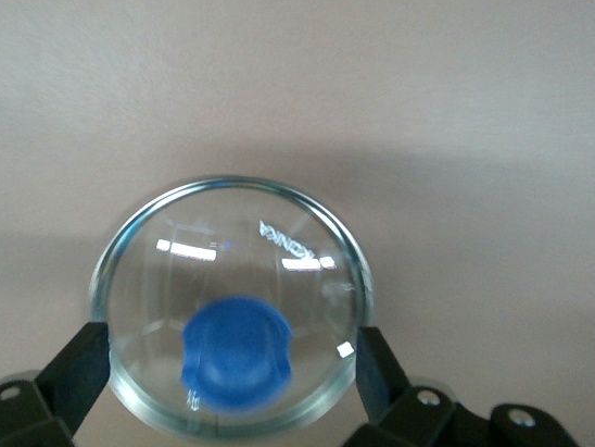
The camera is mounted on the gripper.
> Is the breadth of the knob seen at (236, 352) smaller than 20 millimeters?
no
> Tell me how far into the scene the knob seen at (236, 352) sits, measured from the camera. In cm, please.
around 20.7 centimeters
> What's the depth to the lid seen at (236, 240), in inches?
around 10.1 inches
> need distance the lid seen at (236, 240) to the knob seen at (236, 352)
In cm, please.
around 7.1 centimeters
